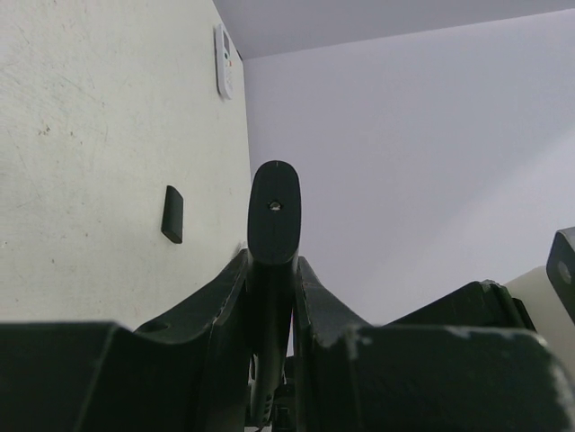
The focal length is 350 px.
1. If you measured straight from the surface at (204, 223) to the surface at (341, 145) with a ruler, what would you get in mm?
485 millimetres
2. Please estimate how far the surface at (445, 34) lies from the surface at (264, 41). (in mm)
461 millimetres
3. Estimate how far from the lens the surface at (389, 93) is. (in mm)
892 millimetres
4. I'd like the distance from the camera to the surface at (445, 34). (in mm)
890 millimetres
